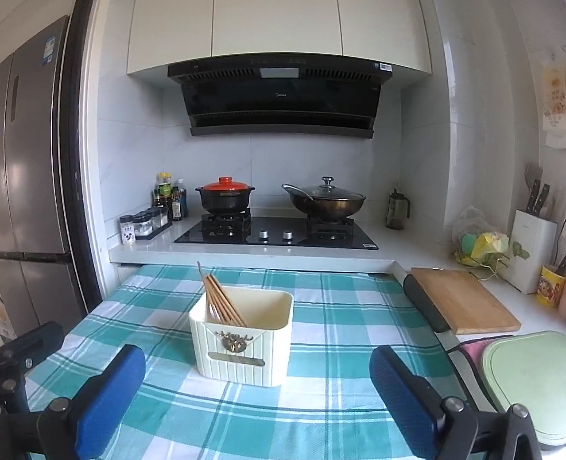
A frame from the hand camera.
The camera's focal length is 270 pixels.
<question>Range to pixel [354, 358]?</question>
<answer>Approx. 48.6cm.</answer>
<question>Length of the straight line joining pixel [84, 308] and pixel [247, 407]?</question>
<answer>Approx. 94.6cm.</answer>
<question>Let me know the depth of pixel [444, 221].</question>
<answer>Approx. 91.3cm.</answer>
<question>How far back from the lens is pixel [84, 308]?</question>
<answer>Approx. 89.3cm.</answer>
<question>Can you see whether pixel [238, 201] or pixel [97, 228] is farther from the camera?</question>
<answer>Pixel [238, 201].</answer>
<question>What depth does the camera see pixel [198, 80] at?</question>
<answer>Approx. 101.9cm.</answer>
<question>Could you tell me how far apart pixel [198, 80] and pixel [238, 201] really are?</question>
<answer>Approx. 57.8cm.</answer>
